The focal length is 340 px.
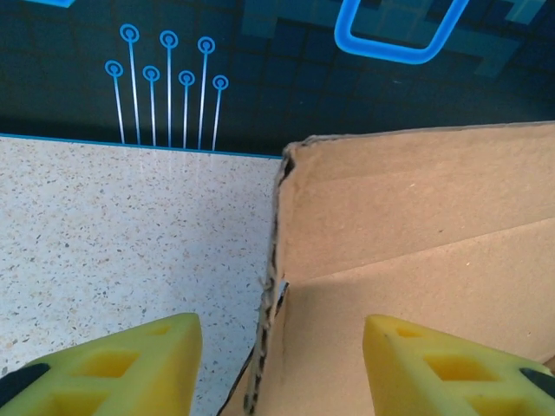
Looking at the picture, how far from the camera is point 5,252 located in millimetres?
285

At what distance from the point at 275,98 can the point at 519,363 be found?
0.377 metres

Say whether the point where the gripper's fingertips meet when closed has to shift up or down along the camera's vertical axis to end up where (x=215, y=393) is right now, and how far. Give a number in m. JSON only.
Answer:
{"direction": "down", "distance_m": 0.106}

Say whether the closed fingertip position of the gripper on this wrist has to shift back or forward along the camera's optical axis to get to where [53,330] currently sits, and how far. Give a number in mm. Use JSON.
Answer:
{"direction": "forward", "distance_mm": 162}

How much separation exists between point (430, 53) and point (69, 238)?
0.428 m

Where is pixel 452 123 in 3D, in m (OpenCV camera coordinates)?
(0.245, -0.118, 0.470)

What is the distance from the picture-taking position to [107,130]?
401 millimetres

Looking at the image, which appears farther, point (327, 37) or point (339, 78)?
point (339, 78)

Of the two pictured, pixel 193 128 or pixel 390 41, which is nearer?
pixel 390 41

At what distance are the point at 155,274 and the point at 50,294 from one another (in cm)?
8.2

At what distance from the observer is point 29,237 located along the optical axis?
29.9 centimetres

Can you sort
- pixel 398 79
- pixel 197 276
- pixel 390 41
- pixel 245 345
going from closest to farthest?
pixel 245 345 → pixel 197 276 → pixel 390 41 → pixel 398 79

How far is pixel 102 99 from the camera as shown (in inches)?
14.63

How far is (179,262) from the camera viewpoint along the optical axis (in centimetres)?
31.6

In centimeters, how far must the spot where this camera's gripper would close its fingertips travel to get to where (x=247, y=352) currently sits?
20.4

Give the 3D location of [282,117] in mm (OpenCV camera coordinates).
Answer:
(6, -113, 425)

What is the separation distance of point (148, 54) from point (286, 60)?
144 mm

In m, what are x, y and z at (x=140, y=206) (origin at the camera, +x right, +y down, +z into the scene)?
(-0.142, -0.001, 0.347)

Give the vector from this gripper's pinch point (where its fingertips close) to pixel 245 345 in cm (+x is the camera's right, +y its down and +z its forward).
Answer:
(-2.8, 8.1, 18.7)

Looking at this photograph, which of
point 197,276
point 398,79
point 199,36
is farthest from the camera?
point 398,79

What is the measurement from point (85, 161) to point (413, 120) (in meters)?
0.412

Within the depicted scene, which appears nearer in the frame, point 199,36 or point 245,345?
point 245,345

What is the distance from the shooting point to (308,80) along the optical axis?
0.391 metres

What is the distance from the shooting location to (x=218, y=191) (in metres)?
0.385

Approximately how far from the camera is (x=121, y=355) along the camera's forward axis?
0.071m

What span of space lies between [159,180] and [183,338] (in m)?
0.322

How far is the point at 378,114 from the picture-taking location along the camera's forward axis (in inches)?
17.40
